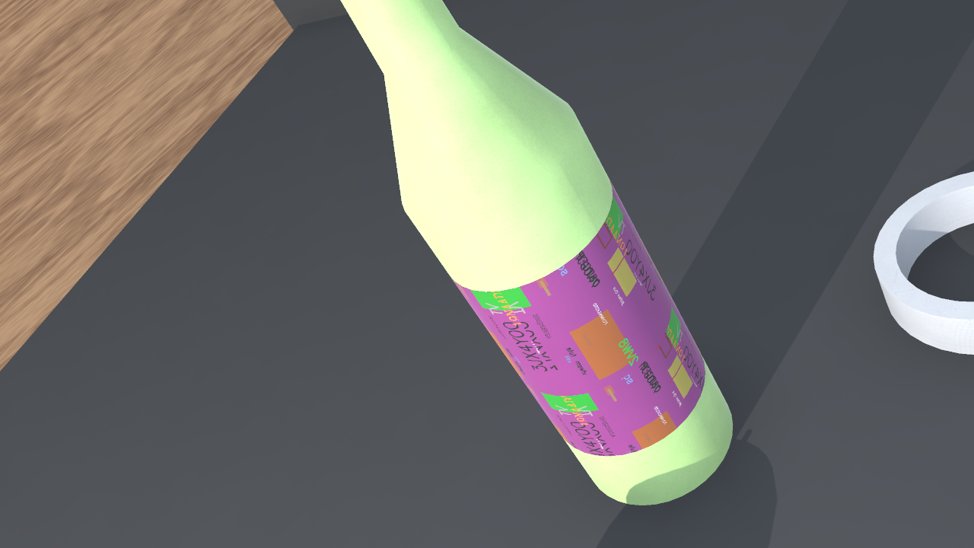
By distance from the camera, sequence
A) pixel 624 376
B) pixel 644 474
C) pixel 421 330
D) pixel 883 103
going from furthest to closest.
pixel 421 330, pixel 883 103, pixel 644 474, pixel 624 376

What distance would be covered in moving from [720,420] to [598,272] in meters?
0.123

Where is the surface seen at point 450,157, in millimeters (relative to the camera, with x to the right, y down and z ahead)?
(-13, -42, 365)

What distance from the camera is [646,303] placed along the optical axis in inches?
16.58

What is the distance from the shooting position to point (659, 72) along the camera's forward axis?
0.743 m

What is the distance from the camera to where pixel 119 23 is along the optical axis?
2363 millimetres

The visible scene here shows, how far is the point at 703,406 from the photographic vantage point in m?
0.462

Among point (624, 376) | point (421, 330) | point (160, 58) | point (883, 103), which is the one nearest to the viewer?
point (624, 376)

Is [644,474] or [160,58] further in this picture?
[160,58]

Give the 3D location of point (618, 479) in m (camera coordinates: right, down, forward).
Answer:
(0.060, 0.094, 0.472)

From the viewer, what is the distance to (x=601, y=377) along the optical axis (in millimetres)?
424

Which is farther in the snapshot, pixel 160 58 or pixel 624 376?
pixel 160 58

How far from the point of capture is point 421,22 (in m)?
0.349

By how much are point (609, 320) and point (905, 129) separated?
0.271m

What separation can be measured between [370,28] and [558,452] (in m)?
0.263

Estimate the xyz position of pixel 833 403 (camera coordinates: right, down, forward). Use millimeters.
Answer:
(160, 59, 472)

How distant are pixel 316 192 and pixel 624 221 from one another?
49.7 cm

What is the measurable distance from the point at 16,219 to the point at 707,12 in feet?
6.493

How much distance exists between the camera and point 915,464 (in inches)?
16.98

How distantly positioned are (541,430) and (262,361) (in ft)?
0.839

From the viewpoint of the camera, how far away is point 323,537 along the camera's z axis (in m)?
0.568

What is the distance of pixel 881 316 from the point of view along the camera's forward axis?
0.494m
